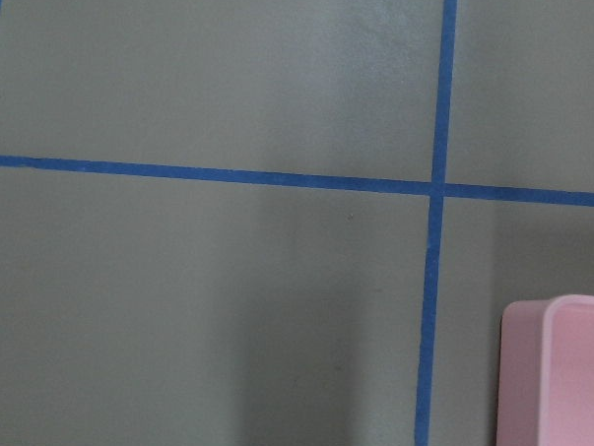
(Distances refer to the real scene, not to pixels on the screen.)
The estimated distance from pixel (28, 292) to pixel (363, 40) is 34.2 cm.
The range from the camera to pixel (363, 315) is 33.6 cm.
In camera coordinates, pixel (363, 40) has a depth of 35.9 cm.
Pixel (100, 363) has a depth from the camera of 36.3 cm.
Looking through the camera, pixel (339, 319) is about 33.8 cm away.
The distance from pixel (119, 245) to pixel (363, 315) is 20.3 cm.
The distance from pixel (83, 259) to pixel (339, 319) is 21.4 cm.
